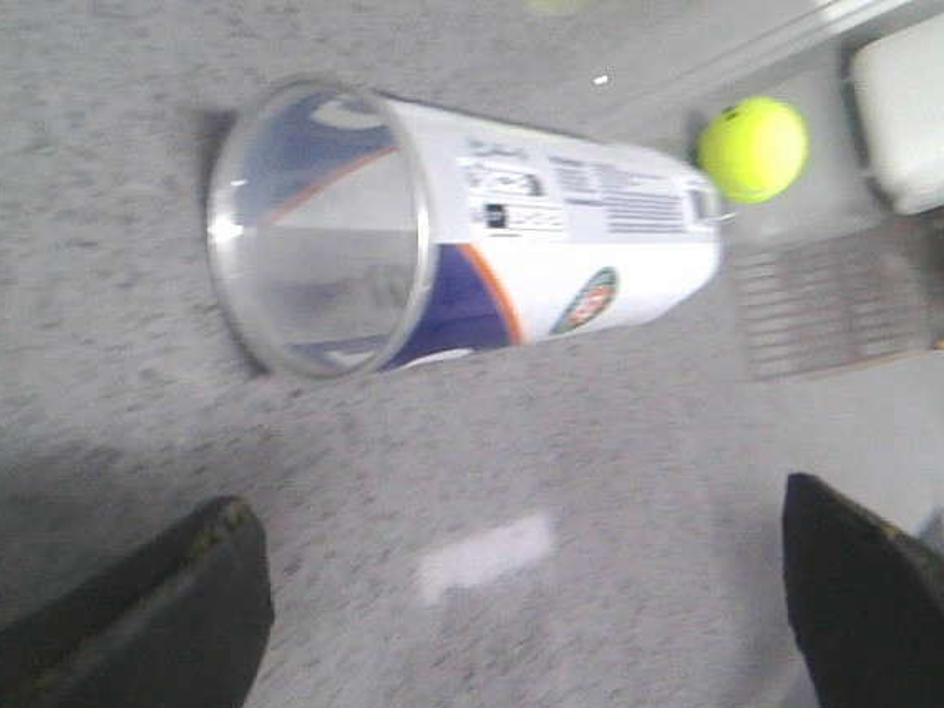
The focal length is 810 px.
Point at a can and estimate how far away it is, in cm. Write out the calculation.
Position in the image: (344, 227)
Opposite edges: (435, 359), (487, 117)
Size in the image = √((487 - 435)² + (359 - 117)²) = 248 px
Actual size ≈ 6.4 cm
Depth = focal length · actual size / size in the image = 810 · 6.4 / 248 = 20.9 cm
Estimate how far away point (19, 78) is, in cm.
19.0
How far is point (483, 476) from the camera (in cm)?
29.0
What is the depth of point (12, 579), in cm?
16.6
